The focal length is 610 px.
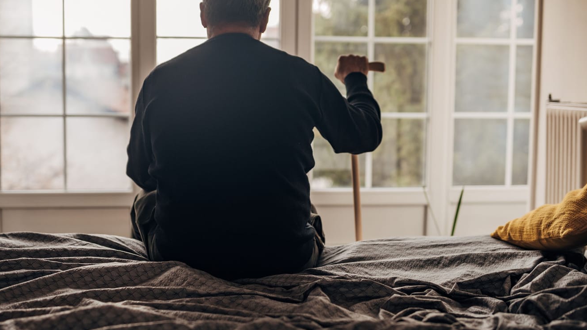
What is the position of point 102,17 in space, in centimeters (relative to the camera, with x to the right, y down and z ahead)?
(-104, -81, 325)

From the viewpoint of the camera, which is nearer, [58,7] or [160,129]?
[160,129]

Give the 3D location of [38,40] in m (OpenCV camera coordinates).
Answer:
(-1.38, -0.68, 3.22)

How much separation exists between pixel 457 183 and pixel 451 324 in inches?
100

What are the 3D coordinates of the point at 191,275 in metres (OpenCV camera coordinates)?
(-0.23, 0.25, 1.37)

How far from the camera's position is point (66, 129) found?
3.29 meters

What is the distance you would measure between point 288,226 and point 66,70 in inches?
88.6

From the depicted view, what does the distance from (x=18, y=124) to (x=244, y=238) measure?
2316 mm

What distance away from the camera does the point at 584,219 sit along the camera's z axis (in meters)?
1.56

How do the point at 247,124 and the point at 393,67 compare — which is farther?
the point at 393,67

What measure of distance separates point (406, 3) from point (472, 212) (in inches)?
49.5

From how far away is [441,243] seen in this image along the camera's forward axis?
1.80 metres

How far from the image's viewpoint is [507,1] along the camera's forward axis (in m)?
3.55

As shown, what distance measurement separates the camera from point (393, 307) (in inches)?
51.0

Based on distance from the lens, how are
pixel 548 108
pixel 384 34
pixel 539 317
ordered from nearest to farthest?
pixel 539 317 < pixel 548 108 < pixel 384 34

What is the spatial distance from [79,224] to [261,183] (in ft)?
7.18

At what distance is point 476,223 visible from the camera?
3645 mm

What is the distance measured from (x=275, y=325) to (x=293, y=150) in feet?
1.69

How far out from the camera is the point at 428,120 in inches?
140

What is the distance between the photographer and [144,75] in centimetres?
327

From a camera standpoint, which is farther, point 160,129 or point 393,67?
point 393,67

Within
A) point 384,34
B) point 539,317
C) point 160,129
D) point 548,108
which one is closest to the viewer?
point 539,317

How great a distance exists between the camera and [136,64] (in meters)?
3.26
